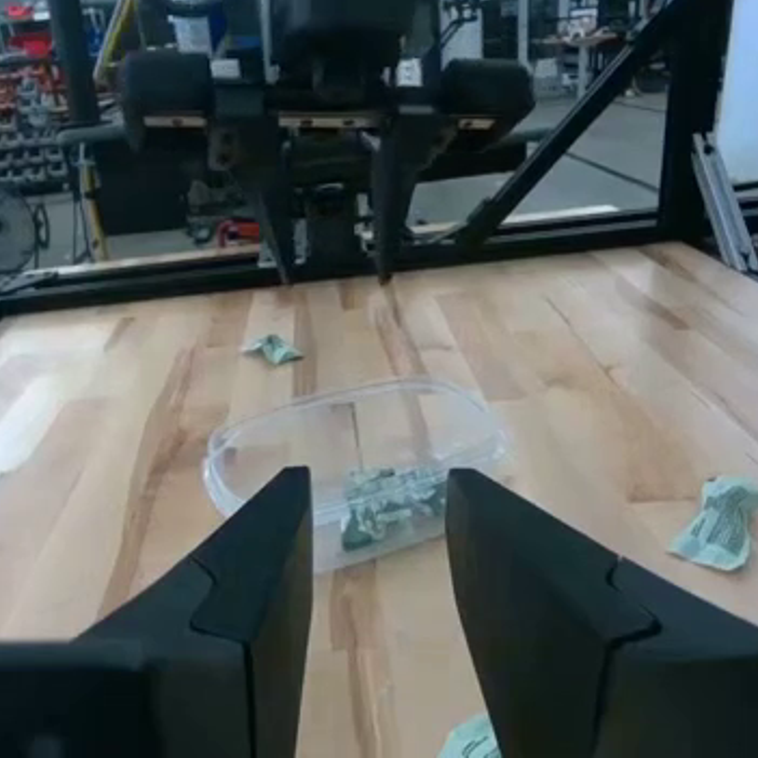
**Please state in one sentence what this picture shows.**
The picture shows a dark two-fingered gripper above a wooden work surface, with a clear plastic container and several crumpled pale green wrappers or packets.

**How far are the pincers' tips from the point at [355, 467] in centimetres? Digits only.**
30.5

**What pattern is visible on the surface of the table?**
Wood grain in planks of varying tones

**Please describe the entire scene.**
Two black gripper fingers extend from the bottom of the view over a light wooden tabletop. A transparent container holding crumpled green items sits near the centre, and similar pale green pieces lie elsewhere on the table. Behind the table are black frame members, dark mechanical equipment and a cluttered workshop.

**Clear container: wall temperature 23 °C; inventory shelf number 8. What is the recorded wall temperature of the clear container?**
23 °C

